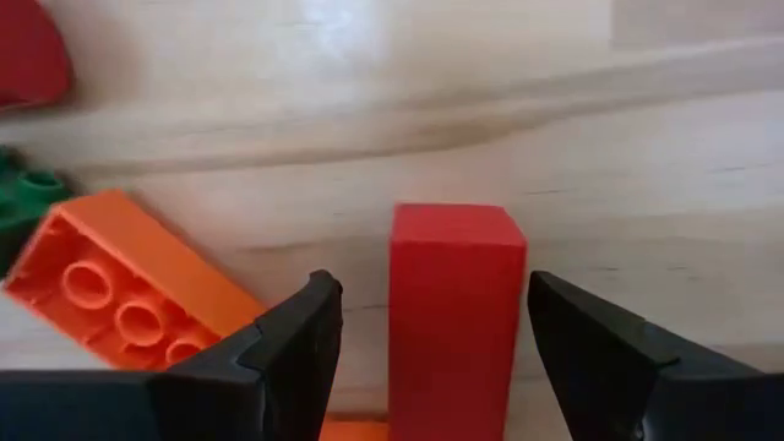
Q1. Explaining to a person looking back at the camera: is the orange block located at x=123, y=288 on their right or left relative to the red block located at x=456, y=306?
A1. right

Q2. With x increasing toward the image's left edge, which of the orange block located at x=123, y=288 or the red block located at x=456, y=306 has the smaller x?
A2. the red block

